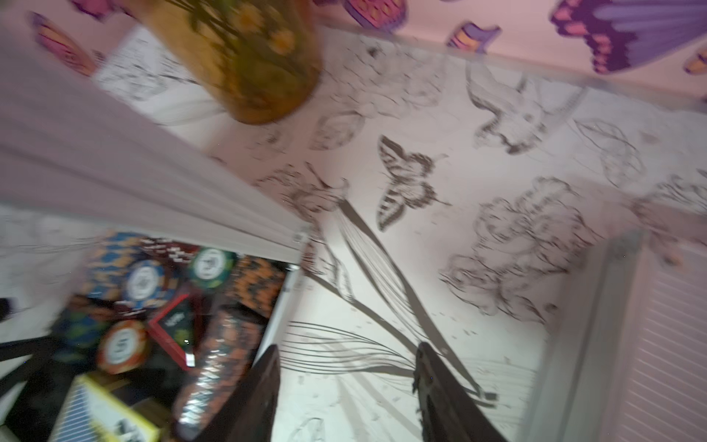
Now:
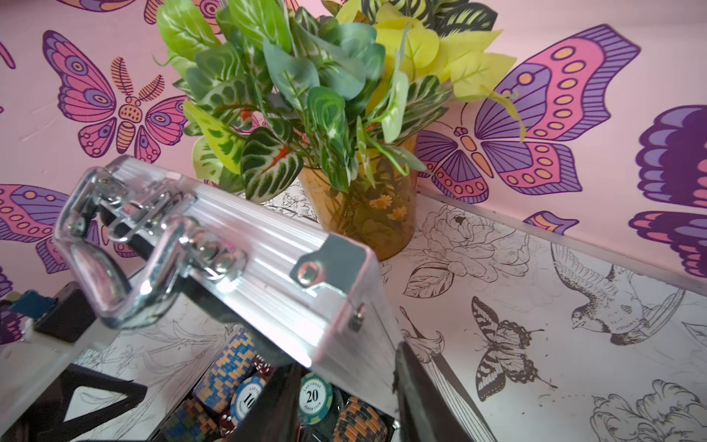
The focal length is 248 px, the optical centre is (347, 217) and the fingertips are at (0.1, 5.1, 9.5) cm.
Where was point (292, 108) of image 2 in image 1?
out of view
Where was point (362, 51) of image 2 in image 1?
out of view
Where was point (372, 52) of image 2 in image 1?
out of view
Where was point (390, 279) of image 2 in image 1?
[296, 135]
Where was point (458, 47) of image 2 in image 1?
out of view
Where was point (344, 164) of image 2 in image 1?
out of view
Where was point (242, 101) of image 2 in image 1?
out of view
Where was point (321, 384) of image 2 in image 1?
[219, 252]
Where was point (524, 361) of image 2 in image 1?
[425, 188]
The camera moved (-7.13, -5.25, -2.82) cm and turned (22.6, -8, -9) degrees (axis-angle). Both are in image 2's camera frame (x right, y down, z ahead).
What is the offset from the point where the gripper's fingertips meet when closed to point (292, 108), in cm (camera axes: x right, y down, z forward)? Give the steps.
Match in image 1: out of view, so can't triangulate
Depth by eye ~ 20.4 cm
Right of the camera ~ -4.5 cm
Down from the camera ~ -8.3 cm
Offset = (right, down, depth) - fingertips = (-4.5, -8.3, 20.4) - (0.1, 5.1, 9.5) = (-4.6, -13.4, 10.9) cm
Is that point where the fingertips would close? no
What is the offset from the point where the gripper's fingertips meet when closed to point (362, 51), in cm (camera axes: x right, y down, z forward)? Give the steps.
Match in image 1: out of view, so can't triangulate
Depth by eye ~ 15.5 cm
Right of the camera ~ 0.9 cm
Down from the camera ~ -9.7 cm
Offset = (right, down, depth) - fingertips = (0.9, -9.7, 15.5) - (0.1, 5.1, 9.5) = (0.8, -14.8, 6.0) cm
Is that point where the fingertips would close? no
